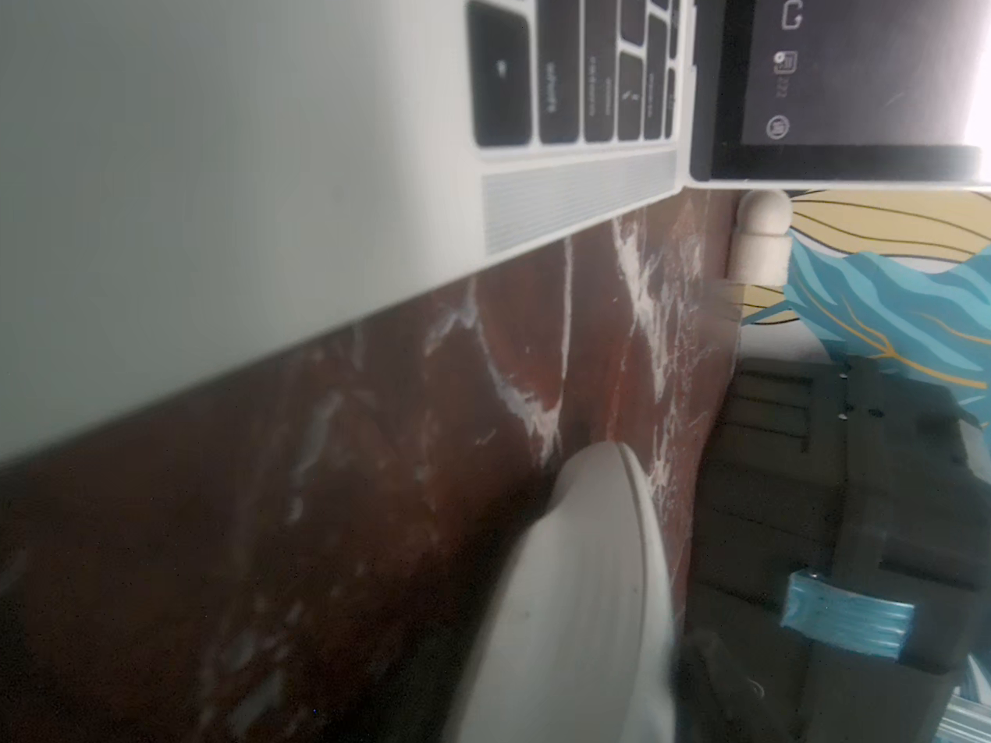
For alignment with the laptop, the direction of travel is left.
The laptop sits 0.040 m from the camera.
